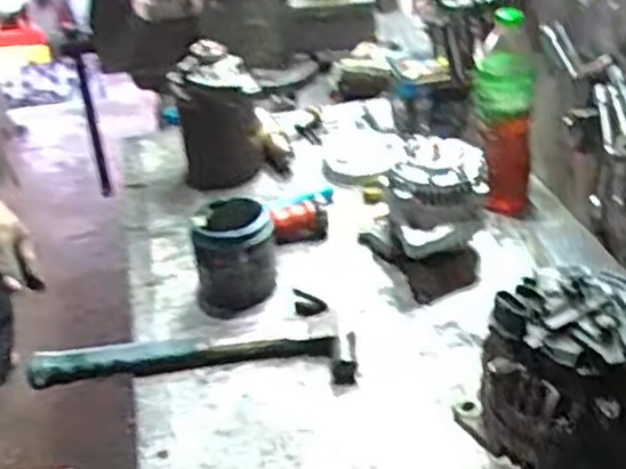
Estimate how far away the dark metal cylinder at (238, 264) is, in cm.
91.5
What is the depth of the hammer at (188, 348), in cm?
84.1
